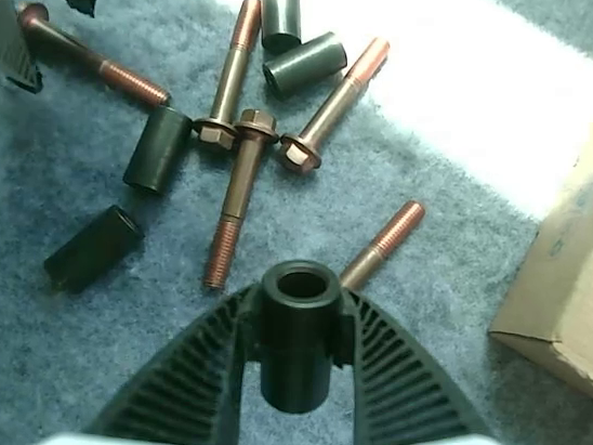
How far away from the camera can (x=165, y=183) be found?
0.198 metres

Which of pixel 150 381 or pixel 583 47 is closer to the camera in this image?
pixel 150 381

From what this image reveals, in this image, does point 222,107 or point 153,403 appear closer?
point 153,403

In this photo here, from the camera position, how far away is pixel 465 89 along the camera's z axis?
0.718ft

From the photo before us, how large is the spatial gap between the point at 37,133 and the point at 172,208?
0.065 metres

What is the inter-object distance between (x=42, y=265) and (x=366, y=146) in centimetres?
14.1

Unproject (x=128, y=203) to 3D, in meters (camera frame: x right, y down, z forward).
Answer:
(-0.069, -0.008, 0.206)

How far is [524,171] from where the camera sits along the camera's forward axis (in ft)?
0.698

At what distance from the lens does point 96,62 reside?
0.213 metres

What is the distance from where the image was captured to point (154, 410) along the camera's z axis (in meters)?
0.084

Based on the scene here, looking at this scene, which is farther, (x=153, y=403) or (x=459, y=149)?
(x=459, y=149)

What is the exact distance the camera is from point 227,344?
0.102 meters

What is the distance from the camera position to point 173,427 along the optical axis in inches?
3.18

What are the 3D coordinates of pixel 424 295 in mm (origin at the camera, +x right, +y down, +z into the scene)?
(54, 30, 202)

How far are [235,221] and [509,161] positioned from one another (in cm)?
12.4

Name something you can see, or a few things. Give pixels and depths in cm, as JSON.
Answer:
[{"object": "black held sleeve", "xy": [293, 365], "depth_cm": 11.7}]

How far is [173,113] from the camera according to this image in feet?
0.653
